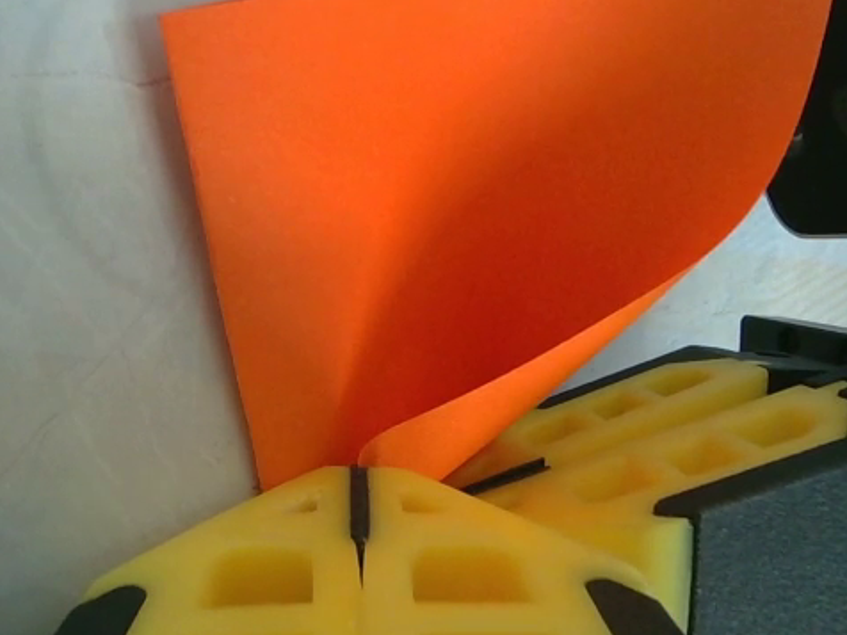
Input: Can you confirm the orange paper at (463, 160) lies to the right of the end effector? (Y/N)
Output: Y.
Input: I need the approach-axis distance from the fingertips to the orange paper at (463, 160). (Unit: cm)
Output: 1.9 cm.
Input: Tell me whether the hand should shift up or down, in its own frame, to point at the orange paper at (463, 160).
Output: Up.
